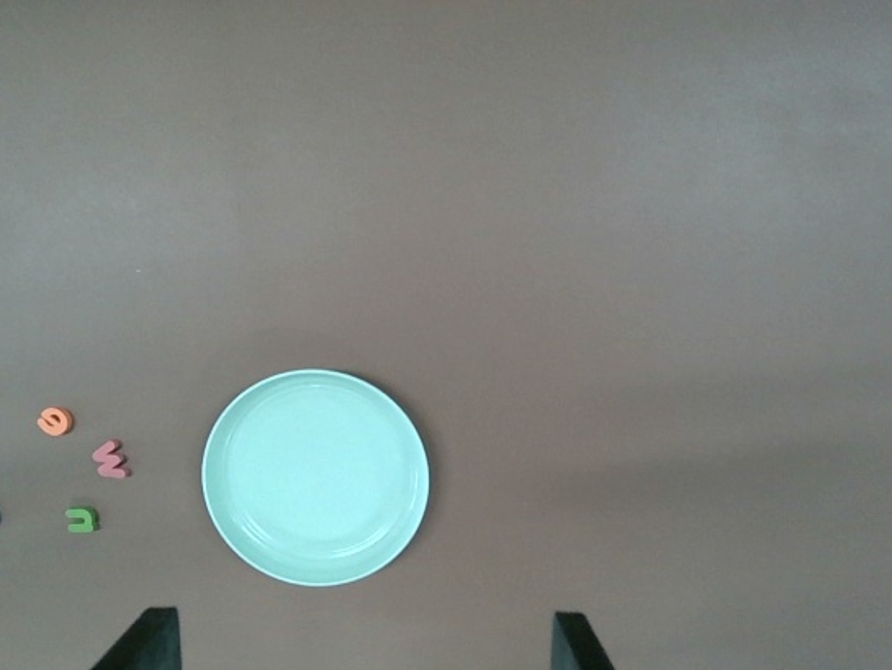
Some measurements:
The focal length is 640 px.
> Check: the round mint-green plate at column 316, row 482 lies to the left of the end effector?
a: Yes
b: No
a
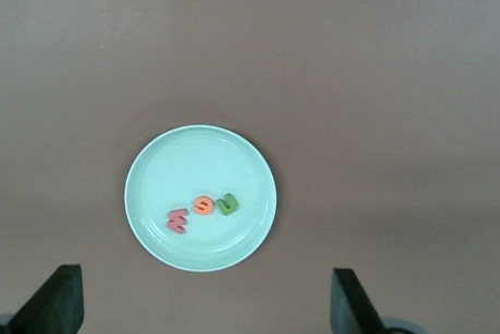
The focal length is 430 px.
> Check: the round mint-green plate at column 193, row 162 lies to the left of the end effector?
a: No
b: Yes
b
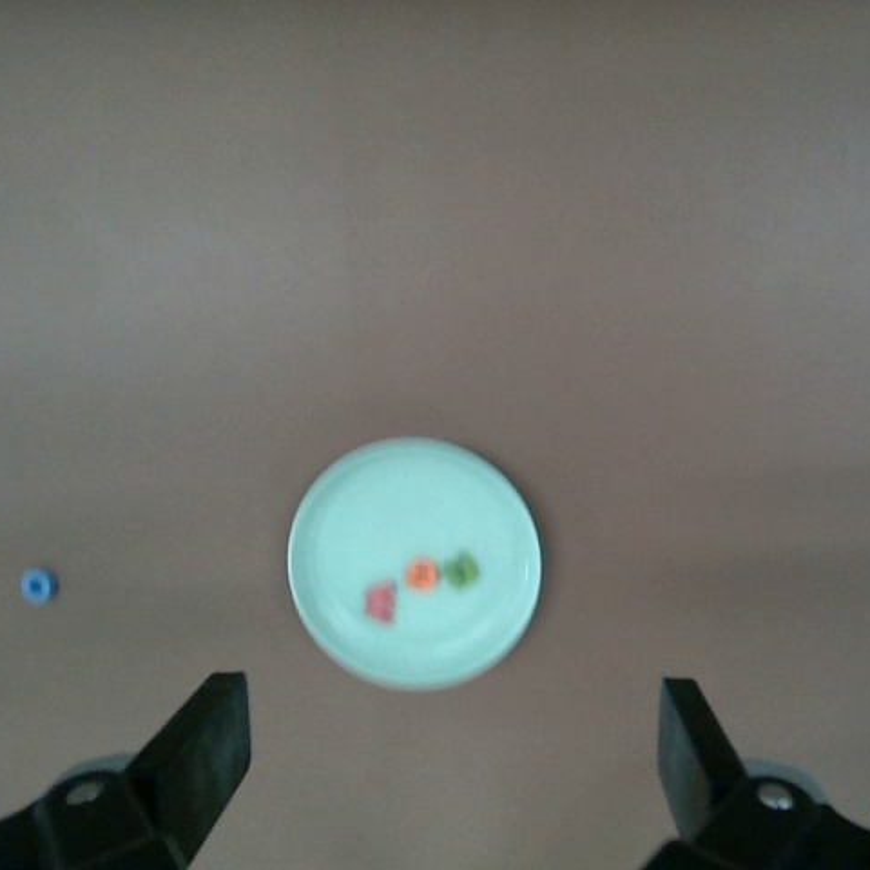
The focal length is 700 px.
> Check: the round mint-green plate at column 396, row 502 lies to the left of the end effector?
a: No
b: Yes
b
